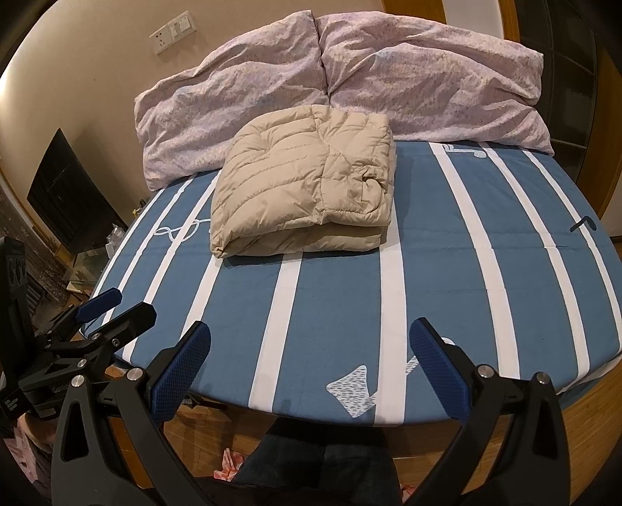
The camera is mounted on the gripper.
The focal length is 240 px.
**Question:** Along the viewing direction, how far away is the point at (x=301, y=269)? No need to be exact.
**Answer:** 31 cm

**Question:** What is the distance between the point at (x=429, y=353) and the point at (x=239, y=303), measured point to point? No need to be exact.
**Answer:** 26 cm

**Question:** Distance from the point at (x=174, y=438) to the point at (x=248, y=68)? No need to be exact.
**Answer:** 154 cm

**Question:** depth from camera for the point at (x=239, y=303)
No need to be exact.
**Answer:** 30 cm

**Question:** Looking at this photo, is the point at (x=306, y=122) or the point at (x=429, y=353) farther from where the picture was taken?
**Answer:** the point at (x=306, y=122)

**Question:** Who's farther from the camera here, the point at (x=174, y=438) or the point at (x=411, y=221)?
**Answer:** the point at (x=174, y=438)

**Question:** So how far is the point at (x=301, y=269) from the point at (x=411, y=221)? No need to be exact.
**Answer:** 17 cm

